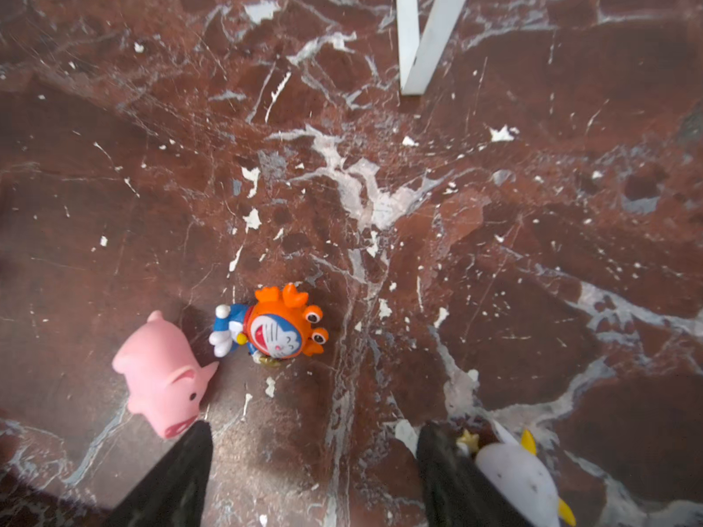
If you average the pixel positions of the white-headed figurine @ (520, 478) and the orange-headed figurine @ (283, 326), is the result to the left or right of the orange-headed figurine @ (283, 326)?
right
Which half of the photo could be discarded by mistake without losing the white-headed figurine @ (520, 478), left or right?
left
